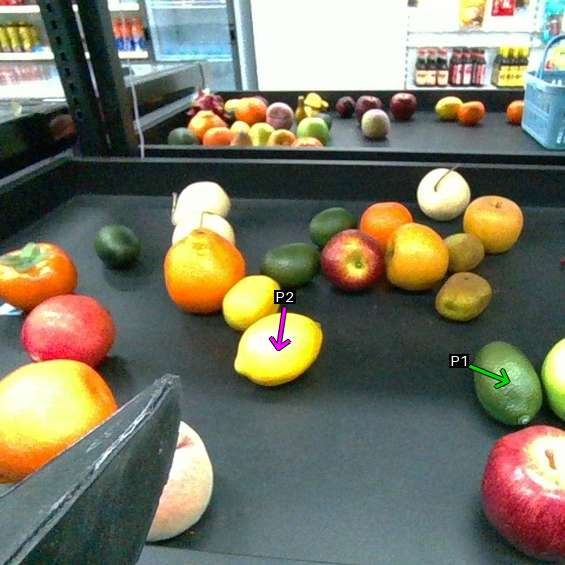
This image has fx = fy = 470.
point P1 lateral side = right
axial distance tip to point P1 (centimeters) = 24.7
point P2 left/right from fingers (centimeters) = 7.2 to the left
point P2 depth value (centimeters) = 46.5
